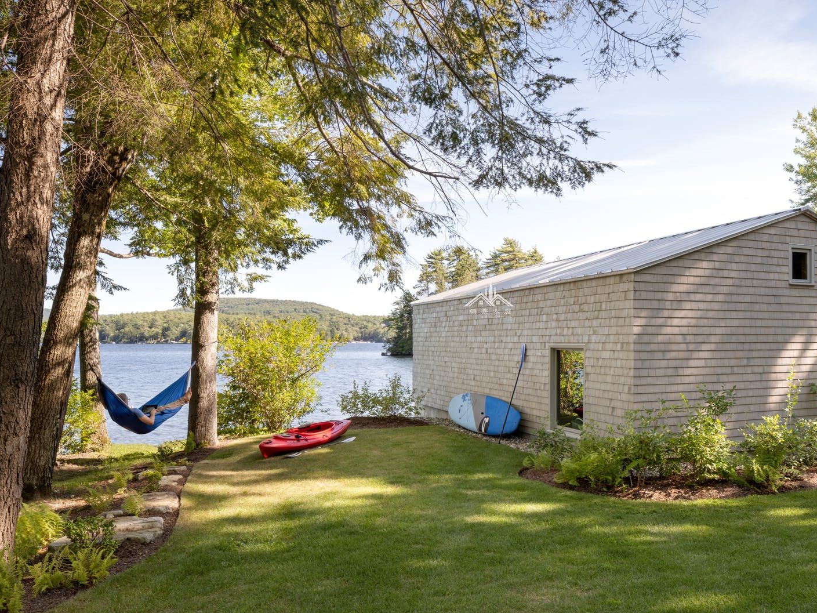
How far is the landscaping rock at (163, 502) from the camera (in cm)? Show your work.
Endpoints: (143, 503), (179, 501)
Actual size ≈ 39.9 cm
Size in pixels = √((179 − 143)² + (503 − 501)²) = 36 px
Focal length ≈ 570 px
Depth = focal length × actual size / size in pixels = 570 × 39.9 / 36 = 631.8 cm
